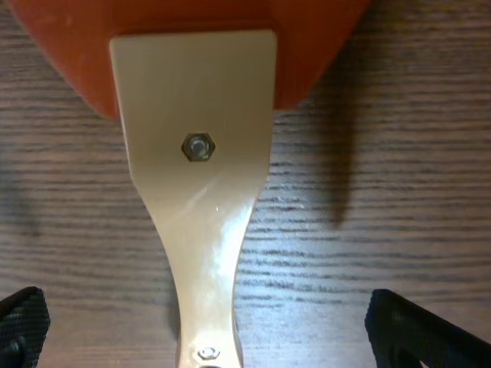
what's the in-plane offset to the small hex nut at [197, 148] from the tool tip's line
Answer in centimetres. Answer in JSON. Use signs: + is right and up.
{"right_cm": -0.1, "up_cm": 4.7}
